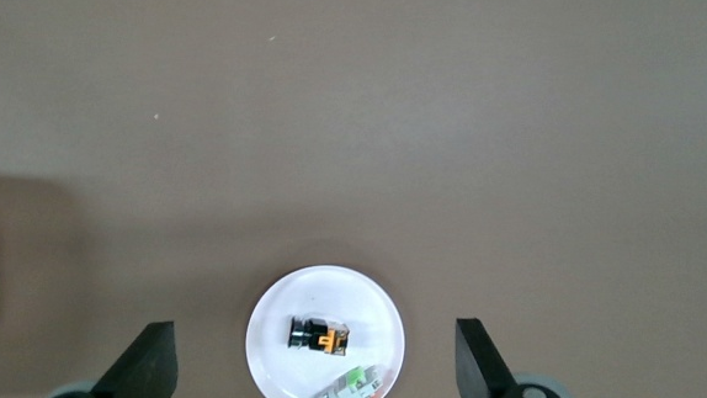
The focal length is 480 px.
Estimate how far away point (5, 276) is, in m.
0.563
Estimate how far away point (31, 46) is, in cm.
56.8
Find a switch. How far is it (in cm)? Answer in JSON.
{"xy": [346, 397], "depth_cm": 53.5}
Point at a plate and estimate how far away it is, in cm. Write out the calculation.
Pixel: (272, 303)
Endpoints: (245, 345), (404, 345)
Span in the image = 404 − 245 = 159 px
True span ≈ 18.6 cm
Distance from the camera = focal length × true span ÷ span in the image = 480 × 18.6 ÷ 159 = 56.2 cm
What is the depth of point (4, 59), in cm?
56.7
